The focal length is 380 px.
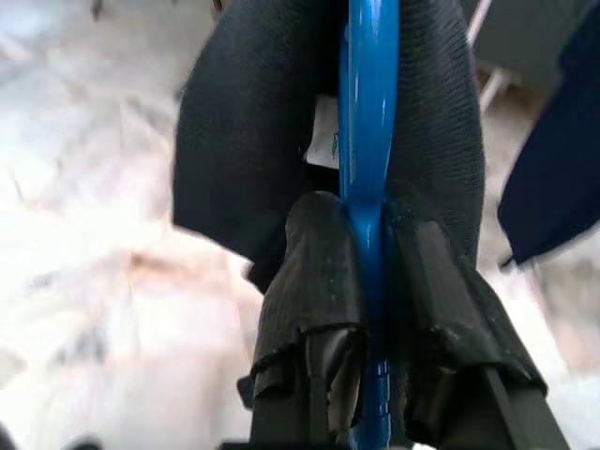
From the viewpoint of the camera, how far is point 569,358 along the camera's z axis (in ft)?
2.945

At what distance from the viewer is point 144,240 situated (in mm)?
986

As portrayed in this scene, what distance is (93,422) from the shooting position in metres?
0.718

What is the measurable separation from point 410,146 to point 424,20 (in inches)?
1.22

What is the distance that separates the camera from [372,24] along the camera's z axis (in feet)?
0.214

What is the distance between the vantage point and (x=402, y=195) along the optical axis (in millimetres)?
82

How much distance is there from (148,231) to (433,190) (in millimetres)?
1004

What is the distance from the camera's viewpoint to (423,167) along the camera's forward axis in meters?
0.106

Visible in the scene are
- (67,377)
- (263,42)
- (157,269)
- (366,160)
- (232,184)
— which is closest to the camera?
(366,160)

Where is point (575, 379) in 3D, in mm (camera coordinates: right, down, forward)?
(634, 370, 868)

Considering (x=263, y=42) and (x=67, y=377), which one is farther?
(x=67, y=377)

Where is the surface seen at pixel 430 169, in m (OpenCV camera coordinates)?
(0.037, -0.014, 0.106)

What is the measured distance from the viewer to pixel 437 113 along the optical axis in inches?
3.91

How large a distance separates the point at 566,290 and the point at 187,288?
1.014m

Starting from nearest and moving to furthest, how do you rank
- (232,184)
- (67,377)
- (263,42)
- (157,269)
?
(263,42), (232,184), (67,377), (157,269)

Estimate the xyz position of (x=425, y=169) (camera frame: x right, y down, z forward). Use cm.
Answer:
(3.5, -1.4, 10.6)

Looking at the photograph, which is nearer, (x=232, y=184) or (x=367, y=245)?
(x=367, y=245)

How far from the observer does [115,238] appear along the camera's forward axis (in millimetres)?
977

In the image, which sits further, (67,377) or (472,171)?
(67,377)

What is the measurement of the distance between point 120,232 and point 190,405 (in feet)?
1.591

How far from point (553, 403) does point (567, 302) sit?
0.300 m

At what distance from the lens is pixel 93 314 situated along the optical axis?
0.846 m

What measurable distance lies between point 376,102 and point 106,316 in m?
0.932
